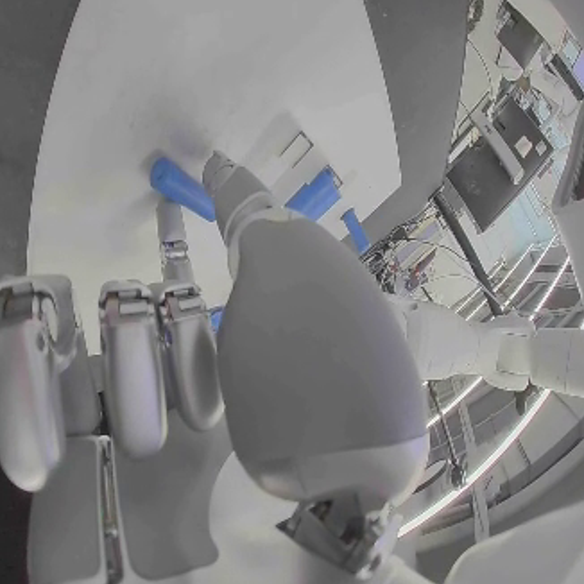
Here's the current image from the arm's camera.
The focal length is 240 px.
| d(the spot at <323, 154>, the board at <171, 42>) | 13.3 centimetres |
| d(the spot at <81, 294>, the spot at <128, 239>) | 6.4 centimetres |
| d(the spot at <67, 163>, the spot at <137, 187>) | 3.9 centimetres |
